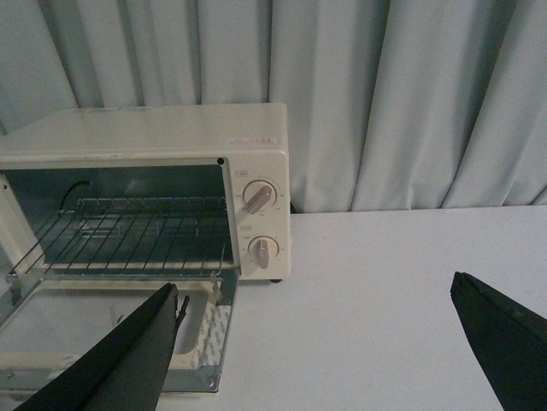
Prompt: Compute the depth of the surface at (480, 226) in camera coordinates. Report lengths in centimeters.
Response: Relative to the camera, the surface at (480, 226) sits at a depth of 57.3 centimeters.

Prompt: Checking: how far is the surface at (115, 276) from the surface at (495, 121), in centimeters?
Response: Between the surface at (115, 276) and the surface at (495, 121), the distance is 58.2 centimeters.

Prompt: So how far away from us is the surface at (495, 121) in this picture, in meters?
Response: The camera sees the surface at (495, 121) at a depth of 0.507 meters.

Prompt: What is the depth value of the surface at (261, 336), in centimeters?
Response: The distance from the camera to the surface at (261, 336) is 39.6 centimeters.

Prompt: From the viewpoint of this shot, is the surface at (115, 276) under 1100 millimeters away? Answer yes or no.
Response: yes

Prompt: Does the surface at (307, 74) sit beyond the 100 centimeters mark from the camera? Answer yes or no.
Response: no

